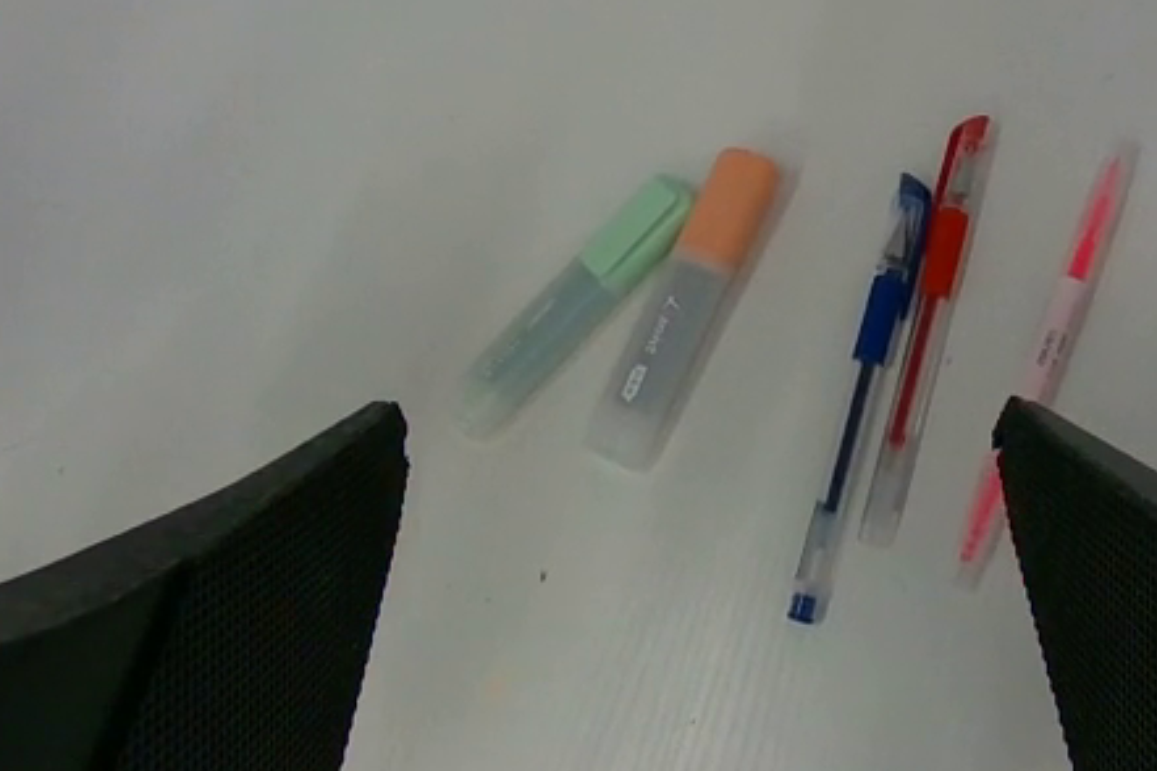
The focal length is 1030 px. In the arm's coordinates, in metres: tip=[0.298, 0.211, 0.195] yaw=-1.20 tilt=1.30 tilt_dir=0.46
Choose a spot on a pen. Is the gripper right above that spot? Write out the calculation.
Pen: pixel (901, 263)
Where the gripper would land: (888, 591)
Gap right in the picture ≈ 0.014 m
Gap up in the picture ≈ 0.104 m
Picture right, in the arm's axes = (cos(yaw), sin(yaw)) = (cos(-1.20), sin(-1.20)) = (0.362, -0.932)
Picture up, in the arm's axes = (-sin(yaw), cos(yaw)) = (0.932, 0.362)
Move = gap right × picture right + gap up × picture up = 0.014 × (0.362, -0.932) + 0.104 × (0.932, 0.362) = (0.102, 0.025) m
New position = tip + move = (0.298, 0.211) + (0.102, 0.025) = (0.400, 0.236) m
Distance to move = √(0.102² + 0.025²) = 0.105 m
Lined up (within 0.02 m)? 0.105 ≥ 0.02, so no
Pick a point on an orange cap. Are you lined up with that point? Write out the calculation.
Orange cap: pixel (735, 197)
Where the gripper would land: (888, 591)
Gap right in the picture ≈ -0.040 m
Gap up in the picture ≈ 0.131 m
Picture right, in the arm's axes = (cos(yaw), sin(yaw)) = (cos(-1.20), sin(-1.20)) = (0.362, -0.932)
Picture up, in the arm's axes = (-sin(yaw), cos(yaw)) = (0.932, 0.362)
Move = gap right × picture right + gap up × picture up = -0.040 × (0.362, -0.932) + 0.131 × (0.932, 0.362) = (0.108, 0.085) m
New position = tip + move = (0.298, 0.211) + (0.108, 0.085) = (0.406, 0.296) m
Distance to move = √(0.108² + 0.085²) = 0.137 m
Lined up (within 0.02 m)? 0.137 ≥ 0.02, so no
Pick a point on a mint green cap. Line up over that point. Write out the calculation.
Mint green cap: pixel (638, 237)
Where the gripper would land: (888, 591)
Gap right in the picture ≈ -0.080 m
Gap up in the picture ≈ 0.128 m
Picture right, in the arm's axes = (cos(yaw), sin(yaw)) = (cos(-1.20), sin(-1.20)) = (0.362, -0.932)
Picture up, in the arm's axes = (-sin(yaw), cos(yaw)) = (0.932, 0.362)
Move = gap right × picture right + gap up × picture up = -0.080 × (0.362, -0.932) + 0.128 × (0.932, 0.362) = (0.090, 0.121) m
New position = tip + move = (0.298, 0.211) + (0.090, 0.121) = (0.388, 0.332) m
Distance to move = √(0.090² + 0.121²) = 0.151 m
Lined up before moving (within 0.02 m)? 0.151 ≥ 0.02, so no
